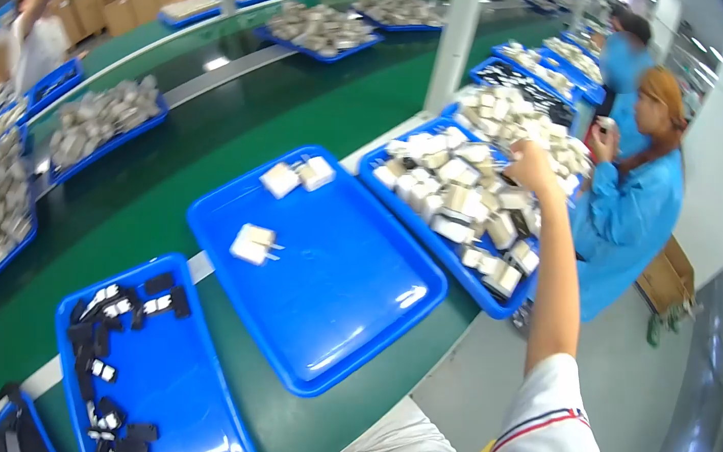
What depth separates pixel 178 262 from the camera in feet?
1.23

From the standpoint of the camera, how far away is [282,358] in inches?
13.36

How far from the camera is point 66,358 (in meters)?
0.26

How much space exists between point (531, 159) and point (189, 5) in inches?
52.56

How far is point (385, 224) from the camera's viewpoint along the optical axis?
45.1cm

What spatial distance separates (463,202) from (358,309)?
0.660 ft

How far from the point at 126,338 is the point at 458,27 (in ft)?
2.42

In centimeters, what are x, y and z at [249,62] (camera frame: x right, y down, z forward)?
(-28.1, -44.3, 71.9)

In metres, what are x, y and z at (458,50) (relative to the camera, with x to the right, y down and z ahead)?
(0.195, -0.320, 0.500)

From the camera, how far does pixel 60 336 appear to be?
0.902 feet

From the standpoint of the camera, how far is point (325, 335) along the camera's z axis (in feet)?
1.22

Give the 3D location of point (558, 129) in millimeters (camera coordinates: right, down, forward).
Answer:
(440, -203, 561)

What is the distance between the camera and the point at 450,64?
52.9 centimetres

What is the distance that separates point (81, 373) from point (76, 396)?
0.122 feet

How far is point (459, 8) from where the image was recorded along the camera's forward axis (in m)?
0.44

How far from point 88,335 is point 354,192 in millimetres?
465

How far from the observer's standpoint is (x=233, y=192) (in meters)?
0.45
